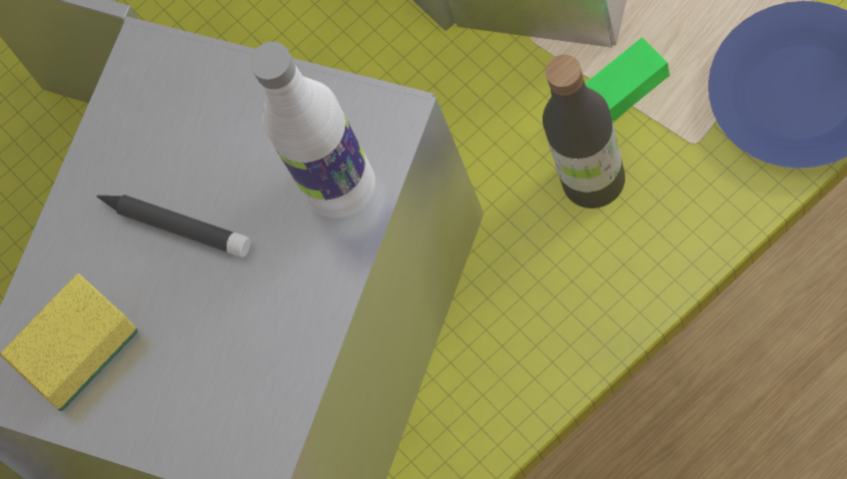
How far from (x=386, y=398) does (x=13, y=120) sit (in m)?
0.535

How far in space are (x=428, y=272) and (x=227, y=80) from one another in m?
0.248

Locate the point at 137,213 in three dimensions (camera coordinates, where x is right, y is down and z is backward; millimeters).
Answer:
(-237, -22, -1760)

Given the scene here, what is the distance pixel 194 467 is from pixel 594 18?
597 millimetres

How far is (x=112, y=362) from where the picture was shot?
173.2 centimetres

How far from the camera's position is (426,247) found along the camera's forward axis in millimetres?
1853

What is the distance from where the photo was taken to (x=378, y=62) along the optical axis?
6.821 ft

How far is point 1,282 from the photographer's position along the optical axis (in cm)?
206.5

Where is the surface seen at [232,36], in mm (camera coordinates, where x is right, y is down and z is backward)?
(-191, -202, -2120)

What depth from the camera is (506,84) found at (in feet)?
6.708

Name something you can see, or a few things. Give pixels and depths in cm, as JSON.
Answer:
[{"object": "bottle", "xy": [581, 137], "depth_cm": 184.5}, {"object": "block", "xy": [629, 77], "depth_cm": 198.9}]

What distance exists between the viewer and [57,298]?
1719 mm

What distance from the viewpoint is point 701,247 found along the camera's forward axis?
194.7 centimetres

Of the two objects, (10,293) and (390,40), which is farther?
(390,40)

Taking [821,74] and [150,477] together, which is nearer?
[150,477]

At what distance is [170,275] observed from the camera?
5.746 feet

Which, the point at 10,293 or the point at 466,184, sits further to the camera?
the point at 466,184

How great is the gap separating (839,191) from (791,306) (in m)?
0.175
